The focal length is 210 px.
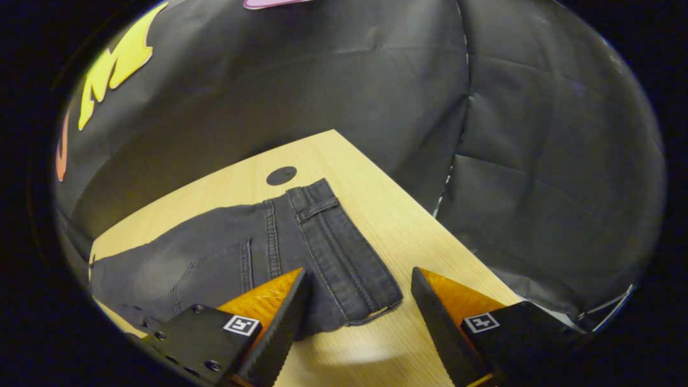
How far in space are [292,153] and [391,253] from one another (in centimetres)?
29.5

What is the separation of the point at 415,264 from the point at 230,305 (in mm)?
136

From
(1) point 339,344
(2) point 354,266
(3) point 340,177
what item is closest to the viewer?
(1) point 339,344

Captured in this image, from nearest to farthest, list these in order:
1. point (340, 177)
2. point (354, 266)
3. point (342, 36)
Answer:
point (354, 266) < point (340, 177) < point (342, 36)

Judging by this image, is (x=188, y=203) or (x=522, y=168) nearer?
(x=188, y=203)

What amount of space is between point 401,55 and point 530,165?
1.573 feet

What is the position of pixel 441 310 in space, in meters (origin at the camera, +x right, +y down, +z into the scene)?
(0.049, 0.069, 0.081)

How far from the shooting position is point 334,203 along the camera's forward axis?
0.221m

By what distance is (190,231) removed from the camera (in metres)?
0.224

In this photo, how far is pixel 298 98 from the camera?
384mm

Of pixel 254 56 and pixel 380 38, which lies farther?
pixel 380 38

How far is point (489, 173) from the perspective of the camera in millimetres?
518

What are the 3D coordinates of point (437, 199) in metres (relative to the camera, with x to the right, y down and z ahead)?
(0.355, 0.029, 0.722)

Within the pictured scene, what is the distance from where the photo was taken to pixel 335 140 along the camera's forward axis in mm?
391

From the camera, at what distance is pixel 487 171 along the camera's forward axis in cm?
51.8

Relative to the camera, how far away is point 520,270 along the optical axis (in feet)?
1.781

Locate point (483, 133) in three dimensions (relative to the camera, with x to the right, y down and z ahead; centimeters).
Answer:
(39.9, -19.7, 46.5)

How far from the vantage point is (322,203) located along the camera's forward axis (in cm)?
22.4

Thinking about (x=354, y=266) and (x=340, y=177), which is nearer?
(x=354, y=266)

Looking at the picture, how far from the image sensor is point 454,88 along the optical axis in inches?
16.38

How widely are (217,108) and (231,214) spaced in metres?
0.254

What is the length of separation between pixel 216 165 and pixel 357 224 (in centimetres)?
38.6

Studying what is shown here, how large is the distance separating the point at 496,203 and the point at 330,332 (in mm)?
676
